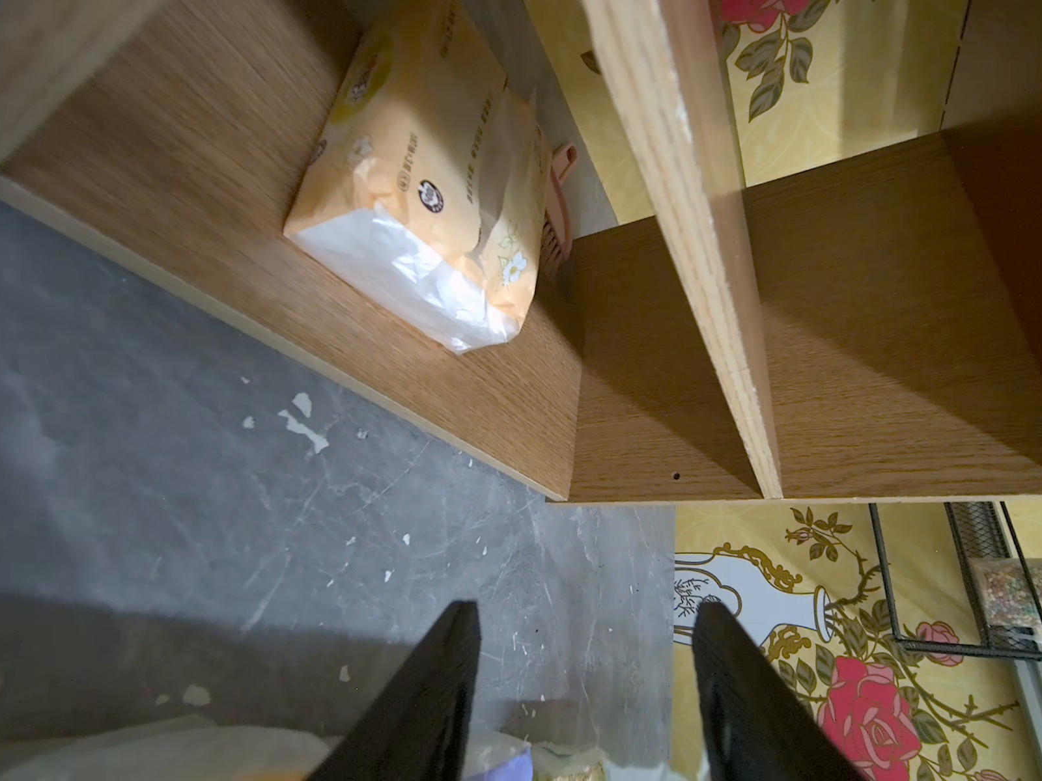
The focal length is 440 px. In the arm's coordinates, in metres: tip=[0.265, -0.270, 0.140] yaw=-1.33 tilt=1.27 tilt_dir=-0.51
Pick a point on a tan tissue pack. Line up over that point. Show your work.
Tan tissue pack: pixel (417, 207)
Going straight down, the gripper lands at: (222, 591)
Offset right in the picture ≈ 0.000 m
Offset up in the picture ≈ 0.122 m
Picture right, in the arm's axes = (cos(yaw), sin(yaw)) = (cos(-1.33), sin(-1.33)) = (0.238, -0.971)
Picture up, in the arm's axes = (-sin(yaw), cos(yaw)) = (0.971, 0.238)
Move = offset right × picture right + offset up × picture up = 0.000 × (0.238, -0.971) + 0.122 × (0.971, 0.238) = (0.118, 0.029) m
New position = tip + move = (0.265, -0.270) + (0.118, 0.029) = (0.383, -0.241) m
Distance to move = √(0.118² + 0.029²) = 0.122 m
Lined up to begin with (within 0.02 m)? 0.122 ≥ 0.02, so no
